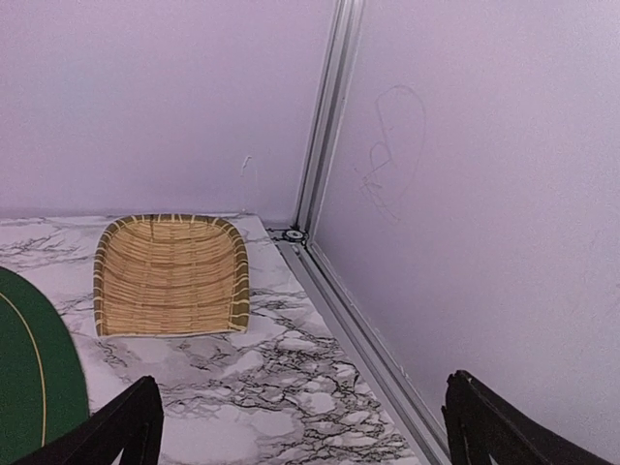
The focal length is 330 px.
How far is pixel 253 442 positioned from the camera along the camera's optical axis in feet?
0.67

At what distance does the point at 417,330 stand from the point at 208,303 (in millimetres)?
215

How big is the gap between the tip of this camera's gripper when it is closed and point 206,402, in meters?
0.17

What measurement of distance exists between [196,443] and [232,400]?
1.88 inches

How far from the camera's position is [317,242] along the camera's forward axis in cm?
53.9

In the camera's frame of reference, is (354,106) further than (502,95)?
Yes

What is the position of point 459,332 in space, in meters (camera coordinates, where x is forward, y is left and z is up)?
(0.275, -0.145, -0.095)

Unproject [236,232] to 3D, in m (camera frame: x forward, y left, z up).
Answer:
(0.400, 0.079, -0.002)

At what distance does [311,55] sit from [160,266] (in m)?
0.35

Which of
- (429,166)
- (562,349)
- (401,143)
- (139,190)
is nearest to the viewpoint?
(562,349)

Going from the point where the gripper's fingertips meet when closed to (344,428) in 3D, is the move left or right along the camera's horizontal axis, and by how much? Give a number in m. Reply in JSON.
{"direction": "right", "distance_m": 0.032}

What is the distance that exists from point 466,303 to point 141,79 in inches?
18.10

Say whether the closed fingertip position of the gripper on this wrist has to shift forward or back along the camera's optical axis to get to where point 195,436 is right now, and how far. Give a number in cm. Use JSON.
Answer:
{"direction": "forward", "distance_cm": 10.4}

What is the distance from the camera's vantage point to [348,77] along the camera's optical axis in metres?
0.44

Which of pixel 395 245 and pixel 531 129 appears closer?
pixel 531 129

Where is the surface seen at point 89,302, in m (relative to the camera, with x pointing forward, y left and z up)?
(0.286, 0.215, -0.073)

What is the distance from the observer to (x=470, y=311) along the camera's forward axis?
0.27 meters

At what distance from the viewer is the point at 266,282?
15.07 inches

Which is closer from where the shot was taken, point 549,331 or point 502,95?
point 549,331

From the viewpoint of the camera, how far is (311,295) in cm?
40.0

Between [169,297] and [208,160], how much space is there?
0.24 m

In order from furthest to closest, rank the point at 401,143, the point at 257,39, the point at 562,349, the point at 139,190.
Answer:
the point at 139,190 > the point at 257,39 > the point at 401,143 > the point at 562,349

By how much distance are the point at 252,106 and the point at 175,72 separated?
120 mm

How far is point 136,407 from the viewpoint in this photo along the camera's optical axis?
0.08 metres

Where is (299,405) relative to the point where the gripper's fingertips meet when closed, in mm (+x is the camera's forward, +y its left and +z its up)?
(148, 3, -88)

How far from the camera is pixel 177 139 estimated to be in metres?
0.44

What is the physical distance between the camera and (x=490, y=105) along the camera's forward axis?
234 mm
